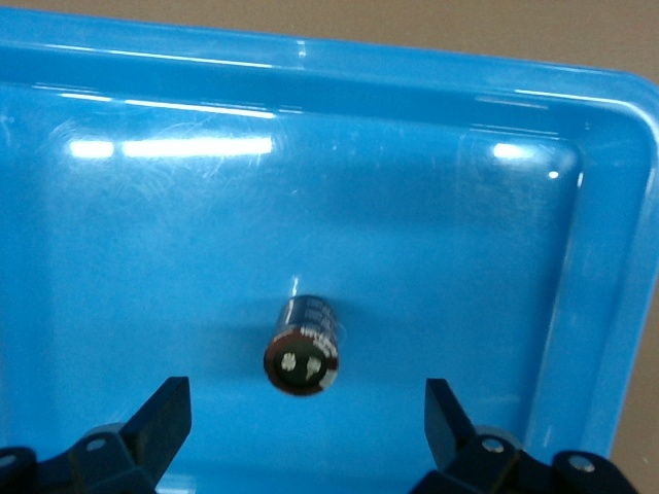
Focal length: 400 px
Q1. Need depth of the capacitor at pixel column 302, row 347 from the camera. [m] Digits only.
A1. 0.160

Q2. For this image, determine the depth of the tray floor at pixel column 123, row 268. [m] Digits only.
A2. 0.199

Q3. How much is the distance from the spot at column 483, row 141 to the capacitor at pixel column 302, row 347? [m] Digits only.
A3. 0.127

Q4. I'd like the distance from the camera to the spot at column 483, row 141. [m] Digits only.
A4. 0.188

